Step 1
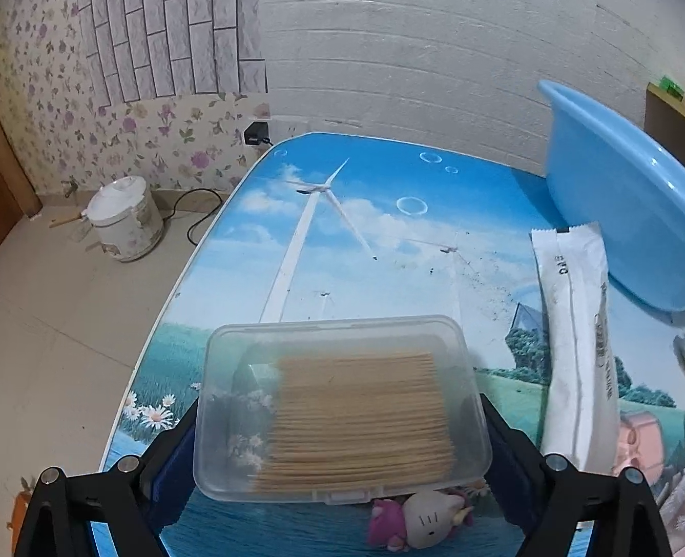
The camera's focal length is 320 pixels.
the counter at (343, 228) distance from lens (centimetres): 18.7
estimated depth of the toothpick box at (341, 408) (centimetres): 9.1
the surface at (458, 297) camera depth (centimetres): 15.5
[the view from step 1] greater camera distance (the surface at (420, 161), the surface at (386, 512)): surface at (420, 161)
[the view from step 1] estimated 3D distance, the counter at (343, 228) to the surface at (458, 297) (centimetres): 7.8
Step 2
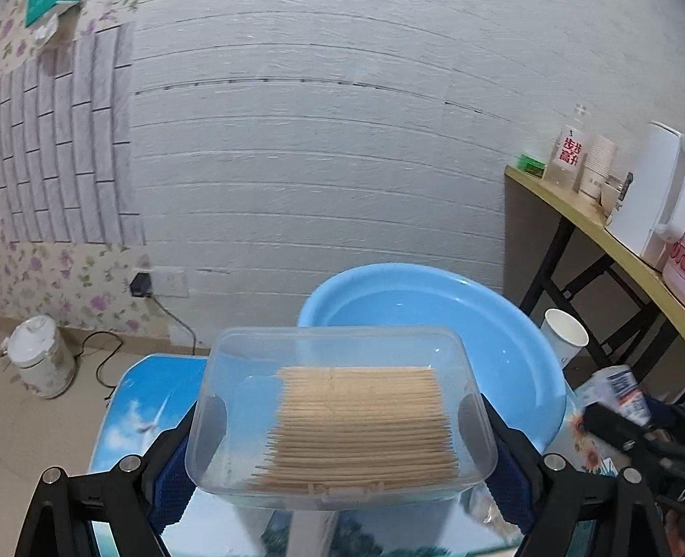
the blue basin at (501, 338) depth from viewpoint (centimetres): 32.6
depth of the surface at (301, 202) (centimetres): 70.9
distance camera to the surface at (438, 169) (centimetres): 67.5
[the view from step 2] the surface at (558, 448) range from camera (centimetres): 26.7
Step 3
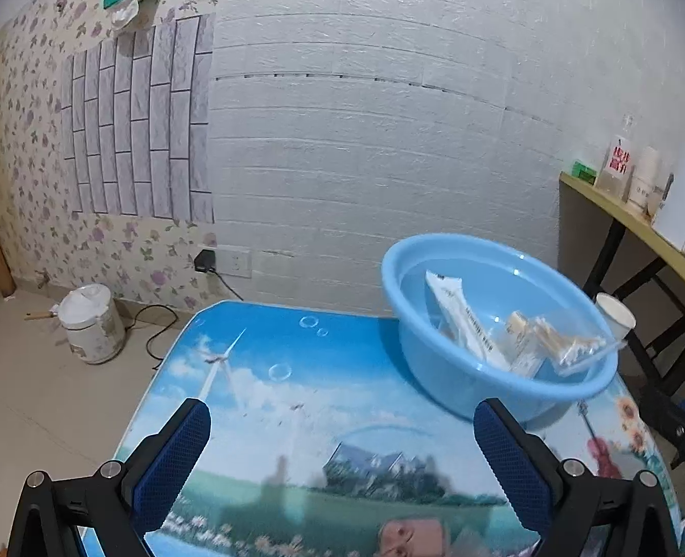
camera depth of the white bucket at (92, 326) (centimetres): 78.3
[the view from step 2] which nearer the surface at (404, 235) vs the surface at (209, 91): surface at (209, 91)
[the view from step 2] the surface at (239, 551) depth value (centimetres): 16.3
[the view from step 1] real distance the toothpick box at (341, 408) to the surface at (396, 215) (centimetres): 13.7
